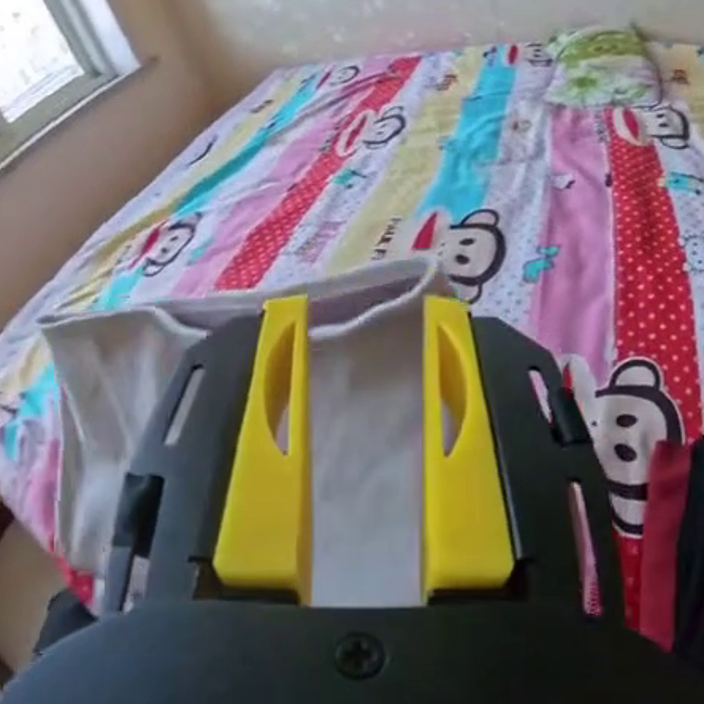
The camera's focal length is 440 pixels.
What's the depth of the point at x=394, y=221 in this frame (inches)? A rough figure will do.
Around 39 in.
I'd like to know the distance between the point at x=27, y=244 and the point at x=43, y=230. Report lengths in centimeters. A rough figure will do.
Looks like 10 cm.
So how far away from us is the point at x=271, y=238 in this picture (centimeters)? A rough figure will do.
110 cm or so.
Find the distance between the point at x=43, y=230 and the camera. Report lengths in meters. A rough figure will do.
1.71 m or so.
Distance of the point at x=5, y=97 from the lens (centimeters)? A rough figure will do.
Its depth is about 161 cm.
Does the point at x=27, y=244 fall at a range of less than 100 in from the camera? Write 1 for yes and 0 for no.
1
